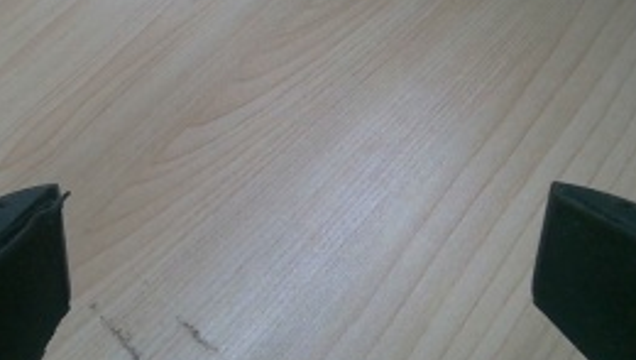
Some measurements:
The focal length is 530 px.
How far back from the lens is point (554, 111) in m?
roughly 0.231 m
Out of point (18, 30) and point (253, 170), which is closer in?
point (253, 170)
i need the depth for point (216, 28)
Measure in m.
roughly 0.251 m
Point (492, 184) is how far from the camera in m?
roughly 0.217 m
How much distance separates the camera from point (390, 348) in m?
roughly 0.190 m
